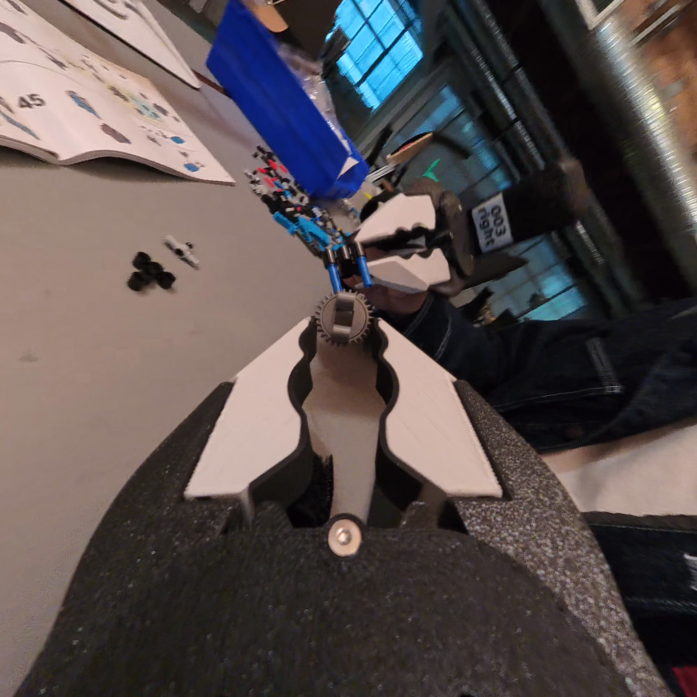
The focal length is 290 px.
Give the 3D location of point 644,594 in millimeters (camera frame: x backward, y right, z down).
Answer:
(-172, 174, 144)

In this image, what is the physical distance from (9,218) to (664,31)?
4912 millimetres

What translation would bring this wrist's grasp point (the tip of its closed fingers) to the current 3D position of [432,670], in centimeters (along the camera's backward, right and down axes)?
(11.4, 1.1, 5.7)

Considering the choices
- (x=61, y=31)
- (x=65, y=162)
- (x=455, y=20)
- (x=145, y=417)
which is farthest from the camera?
(x=455, y=20)

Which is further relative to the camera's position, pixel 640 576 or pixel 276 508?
pixel 640 576

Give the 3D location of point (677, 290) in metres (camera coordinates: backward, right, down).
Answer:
(-4.025, 4.534, -0.802)

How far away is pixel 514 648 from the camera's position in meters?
0.040

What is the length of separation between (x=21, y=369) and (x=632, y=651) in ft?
0.596

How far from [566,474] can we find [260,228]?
0.395 m

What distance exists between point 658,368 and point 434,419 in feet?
1.070

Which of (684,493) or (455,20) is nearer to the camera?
(684,493)

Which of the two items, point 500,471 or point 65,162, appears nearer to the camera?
point 500,471

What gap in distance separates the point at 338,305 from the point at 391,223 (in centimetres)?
7.1

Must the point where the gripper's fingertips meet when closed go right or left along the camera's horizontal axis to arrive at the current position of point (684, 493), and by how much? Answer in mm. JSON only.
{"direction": "right", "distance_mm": 247}

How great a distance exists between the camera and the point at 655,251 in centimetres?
401.8

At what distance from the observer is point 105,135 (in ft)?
0.618

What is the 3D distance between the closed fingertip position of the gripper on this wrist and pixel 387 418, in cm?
8.0

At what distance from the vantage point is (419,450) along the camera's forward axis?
0.235 feet

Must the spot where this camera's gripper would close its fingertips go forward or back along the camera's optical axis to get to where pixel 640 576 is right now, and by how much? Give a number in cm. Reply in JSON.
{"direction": "forward", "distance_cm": 2.1}

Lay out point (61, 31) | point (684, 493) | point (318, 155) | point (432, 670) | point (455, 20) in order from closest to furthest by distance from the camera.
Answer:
point (432, 670) < point (684, 493) < point (61, 31) < point (318, 155) < point (455, 20)

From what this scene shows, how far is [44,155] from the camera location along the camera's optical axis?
160mm

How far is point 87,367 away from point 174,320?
0.053 metres

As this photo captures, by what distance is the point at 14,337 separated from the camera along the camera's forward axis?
0.113m

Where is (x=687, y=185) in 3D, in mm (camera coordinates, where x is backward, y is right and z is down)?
(-2640, 3056, -1473)

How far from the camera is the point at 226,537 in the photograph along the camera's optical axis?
0.168 ft

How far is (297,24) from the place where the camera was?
0.401 metres

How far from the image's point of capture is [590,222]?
13.752 ft
